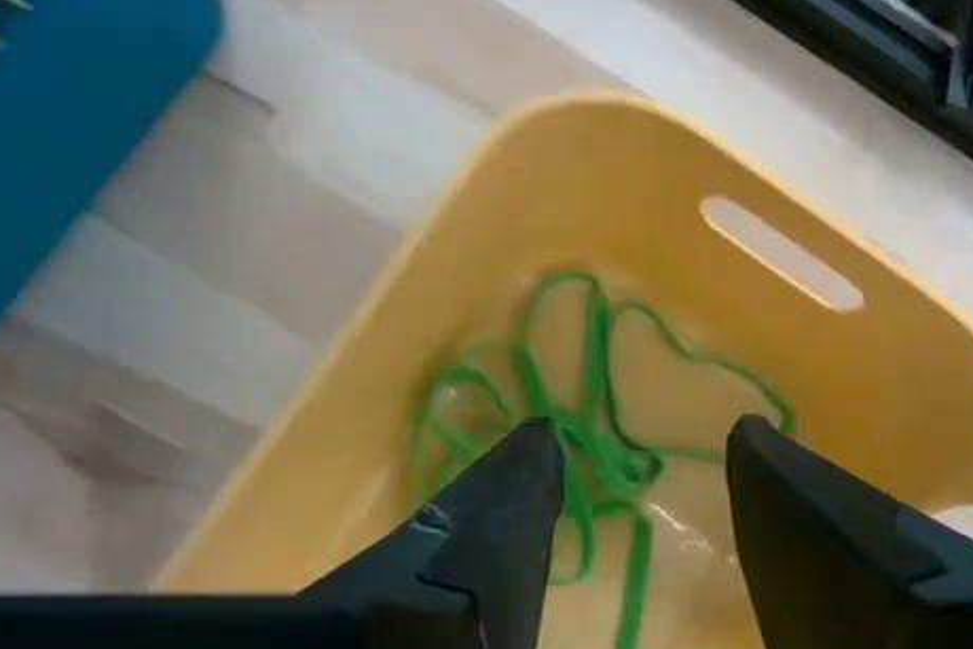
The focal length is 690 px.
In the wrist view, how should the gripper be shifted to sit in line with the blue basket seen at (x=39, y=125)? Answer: 13.9 centimeters to the left, 4.5 centimeters up
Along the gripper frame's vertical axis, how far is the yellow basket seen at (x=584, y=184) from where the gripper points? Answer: 2.9 centimeters up
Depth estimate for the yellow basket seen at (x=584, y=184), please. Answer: around 17.8 centimeters
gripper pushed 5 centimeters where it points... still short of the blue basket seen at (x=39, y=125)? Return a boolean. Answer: true
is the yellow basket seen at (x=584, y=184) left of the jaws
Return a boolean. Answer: true
